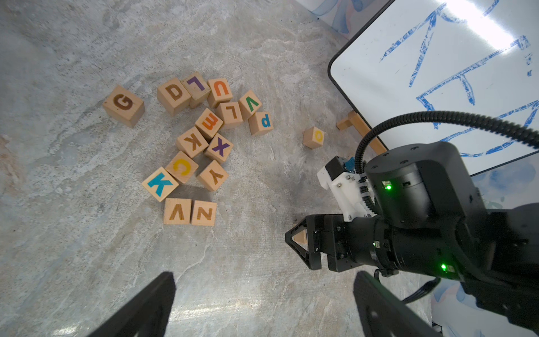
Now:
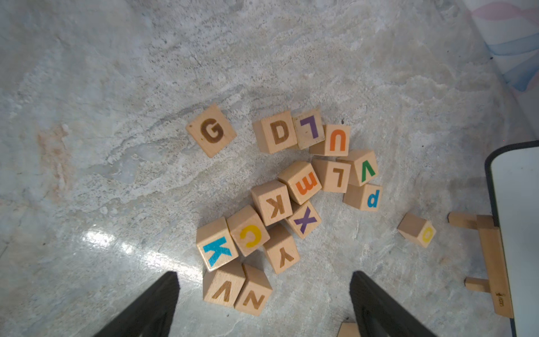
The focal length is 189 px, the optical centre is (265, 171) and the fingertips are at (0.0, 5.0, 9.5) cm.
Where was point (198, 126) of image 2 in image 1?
[111, 101]
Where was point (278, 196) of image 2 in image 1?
[192, 134]
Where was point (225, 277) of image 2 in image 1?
[174, 202]
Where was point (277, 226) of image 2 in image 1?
[204, 159]
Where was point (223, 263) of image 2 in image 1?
[169, 192]
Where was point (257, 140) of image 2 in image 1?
[165, 108]
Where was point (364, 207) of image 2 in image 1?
[261, 128]
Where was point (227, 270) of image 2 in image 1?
[174, 197]
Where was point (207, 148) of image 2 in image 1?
[124, 114]
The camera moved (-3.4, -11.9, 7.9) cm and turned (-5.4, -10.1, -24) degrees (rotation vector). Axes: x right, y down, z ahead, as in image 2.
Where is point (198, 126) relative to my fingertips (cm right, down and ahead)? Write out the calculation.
Match in image 1: (111, 101)
Lens distortion: small
Without the rotation = (111, 101) rotated by (5.4, 10.1, 24) degrees = (194, 41)
Parallax in y = 41 − 126 = -85 px
Pixels from centre = 41 − 171 = -130 px
Depth = (focal length × move down − pixels from centre × move ahead) / parallax = (189 × (-11.9) − (-130) × 7.9) / (-85) = (-2249.1 − (-1027)) / (-85) = -1222.1 / (-85) = 14.4 cm
Right of the camera = (x − centre x) × depth / focal length = (198 − 265) × 14.4 / 189 = -5.1 cm
Down from the camera = (y − centre y) × depth / focal length = (126 − 171) × 14.4 / 189 = -3.4 cm
Offset = (right, down, depth) − fingertips = (-5.1, -3.4, 14.4) − (0.0, 5.0, 9.5) = (-5.1, -8.4, 4.9) cm
Between the fingers? no
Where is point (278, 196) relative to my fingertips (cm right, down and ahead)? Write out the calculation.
Match in image 1: (192, 134)
Lens distortion: small
Without the rotation = (192, 134) rotated by (5.4, 10.1, 24) degrees = (250, 98)
Parallax in y = 98 − 196 = -98 px
Pixels from centre = 98 − 171 = -73 px
Depth = (focal length × move down − pixels from centre × move ahead) / parallax = (189 × (-11.9) − (-73) × 7.9) / (-98) = (-2249.1 − (-576.7)) / (-98) = -1672.4 / (-98) = 17.1 cm
Right of the camera ≈ 1.2 cm
Down from the camera ≈ 2.1 cm
Offset = (right, down, depth) − fingertips = (1.2, 2.1, 17.1) − (0.0, 5.0, 9.5) = (1.2, -2.9, 7.6) cm
Between the fingers? no
